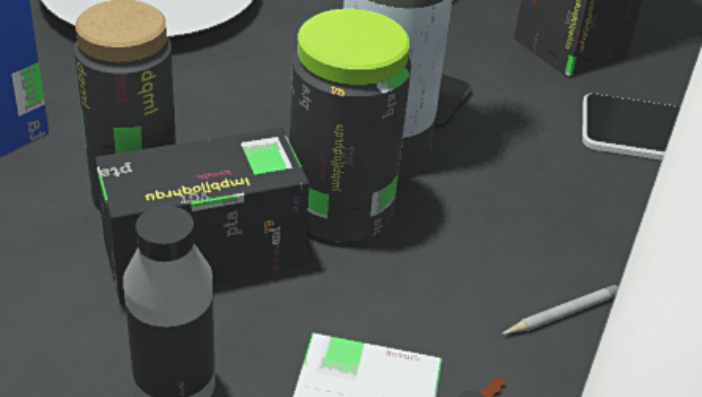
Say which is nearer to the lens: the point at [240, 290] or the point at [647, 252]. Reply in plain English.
Should be the point at [647, 252].

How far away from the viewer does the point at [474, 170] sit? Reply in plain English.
Approximately 80.9 cm.

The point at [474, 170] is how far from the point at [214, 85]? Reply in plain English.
roughly 23.2 cm

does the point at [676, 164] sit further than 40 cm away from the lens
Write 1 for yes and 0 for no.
0

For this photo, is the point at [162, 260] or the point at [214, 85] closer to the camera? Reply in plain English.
The point at [162, 260], it seems.

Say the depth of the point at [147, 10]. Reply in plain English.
About 67.9 cm from the camera.

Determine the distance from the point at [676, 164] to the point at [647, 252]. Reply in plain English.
Roughly 2.2 cm in a straight line.

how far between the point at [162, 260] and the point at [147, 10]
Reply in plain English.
Straight line: 20.9 cm.

